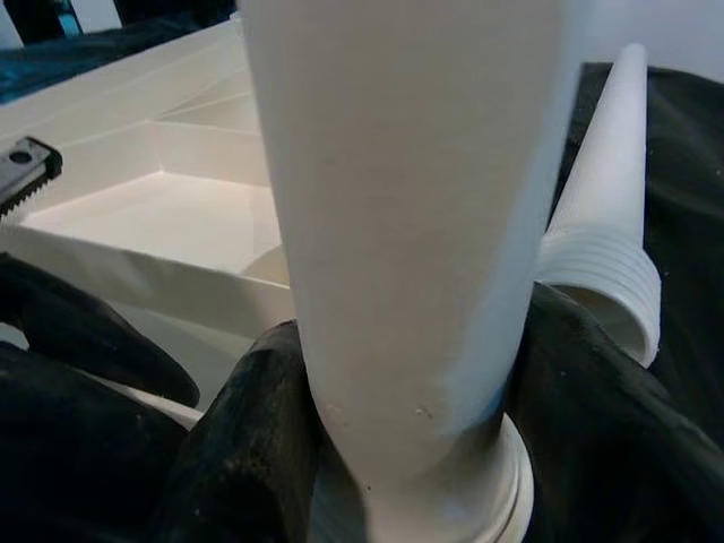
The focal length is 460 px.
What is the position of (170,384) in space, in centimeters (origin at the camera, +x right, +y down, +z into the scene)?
(-6.1, 3.7, 14.3)

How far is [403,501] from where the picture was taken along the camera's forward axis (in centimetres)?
7.6

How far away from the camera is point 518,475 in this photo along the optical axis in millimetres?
90

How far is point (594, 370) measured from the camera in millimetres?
60

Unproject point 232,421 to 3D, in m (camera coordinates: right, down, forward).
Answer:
(-0.017, 0.021, 0.060)

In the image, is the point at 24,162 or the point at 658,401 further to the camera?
the point at 24,162

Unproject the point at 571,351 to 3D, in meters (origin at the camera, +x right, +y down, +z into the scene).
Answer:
(0.029, 0.012, 0.063)

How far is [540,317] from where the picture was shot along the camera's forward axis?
0.069 metres

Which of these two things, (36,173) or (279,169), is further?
(36,173)

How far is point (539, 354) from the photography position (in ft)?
0.217

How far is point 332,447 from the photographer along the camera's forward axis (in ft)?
0.244

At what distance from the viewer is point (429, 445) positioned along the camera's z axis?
0.068 m

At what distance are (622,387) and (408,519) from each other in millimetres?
43

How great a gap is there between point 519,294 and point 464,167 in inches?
0.82

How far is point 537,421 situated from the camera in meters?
0.066

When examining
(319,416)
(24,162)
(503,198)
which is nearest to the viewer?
(503,198)

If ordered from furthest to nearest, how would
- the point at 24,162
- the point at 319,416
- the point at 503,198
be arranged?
the point at 24,162 > the point at 319,416 > the point at 503,198

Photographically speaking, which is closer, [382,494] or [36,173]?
[382,494]

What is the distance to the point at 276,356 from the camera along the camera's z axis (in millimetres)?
70

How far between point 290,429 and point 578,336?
0.140ft

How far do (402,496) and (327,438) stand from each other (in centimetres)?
1.6

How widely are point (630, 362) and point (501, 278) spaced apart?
2.3 centimetres
